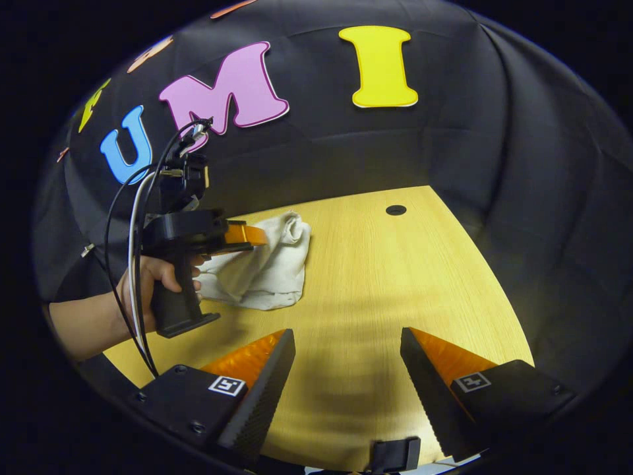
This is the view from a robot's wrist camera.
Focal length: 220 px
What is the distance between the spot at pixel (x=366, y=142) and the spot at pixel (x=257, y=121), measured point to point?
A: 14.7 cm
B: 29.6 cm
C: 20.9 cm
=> B
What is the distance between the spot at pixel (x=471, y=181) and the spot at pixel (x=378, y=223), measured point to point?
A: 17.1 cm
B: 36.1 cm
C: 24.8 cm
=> B
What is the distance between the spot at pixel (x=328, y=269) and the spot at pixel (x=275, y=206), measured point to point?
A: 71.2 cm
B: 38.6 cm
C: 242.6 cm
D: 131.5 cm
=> B
